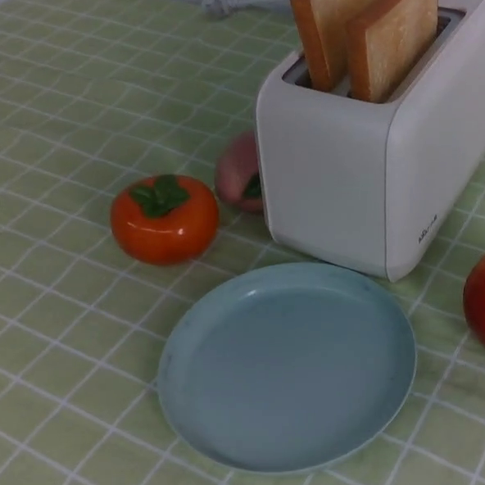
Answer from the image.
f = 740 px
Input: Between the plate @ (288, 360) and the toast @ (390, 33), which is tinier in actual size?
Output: the toast
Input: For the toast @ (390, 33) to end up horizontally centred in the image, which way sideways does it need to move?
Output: left
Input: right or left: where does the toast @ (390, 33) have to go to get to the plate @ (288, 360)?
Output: left
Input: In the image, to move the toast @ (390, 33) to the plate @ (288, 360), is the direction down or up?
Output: down
